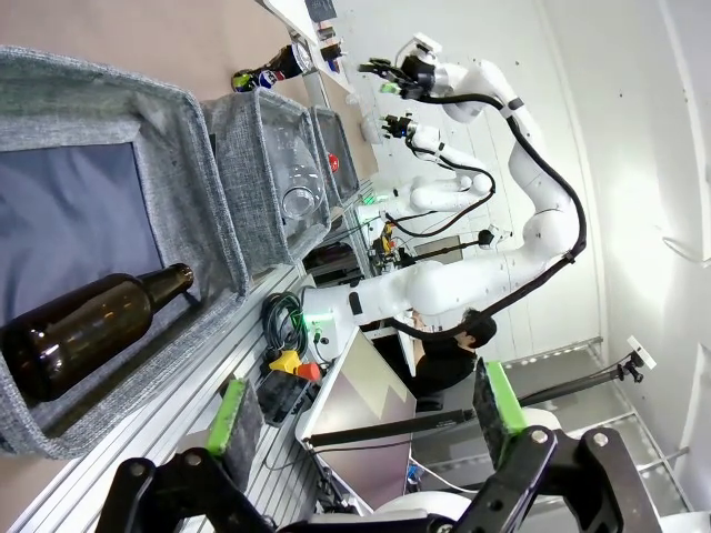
Comparing the spot at [662, 446] with the spot at [48, 139], the object at greater depth is the spot at [662, 446].
The z-distance from the camera to the spot at [671, 401] is 2.04 metres.
The extra depth of the spot at [587, 411] over the spot at [159, 173] is 2.46 metres.
Between the spot at [327, 422] and the spot at [326, 270], the more distant from the lens is the spot at [326, 270].
The distance from the spot at [327, 422] to the spot at [48, 139] is 0.81 metres.
Going straight from the spot at [587, 411] to the spot at [662, 446] covers 0.79 metres.
